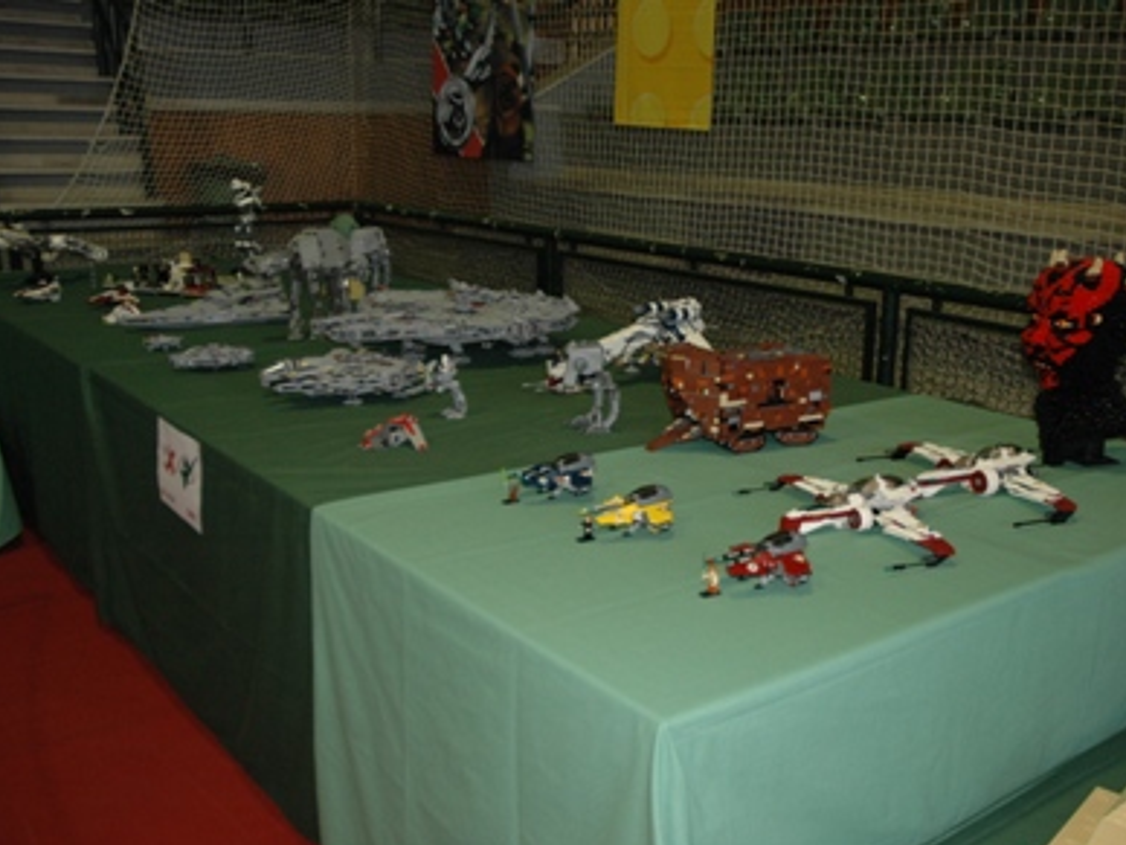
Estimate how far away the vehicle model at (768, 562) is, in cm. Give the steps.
Edges: (725, 564), (810, 560)
Real size ~ 13.7 cm
Size in the image = sqrt((810 - 725)**2 + (564 - 560)**2) = 85 px
Focal length ~ 1190 px
Distance from the camera = focal length * real size / size in the image = 1190 * 13.7 / 85 = 191.8 cm
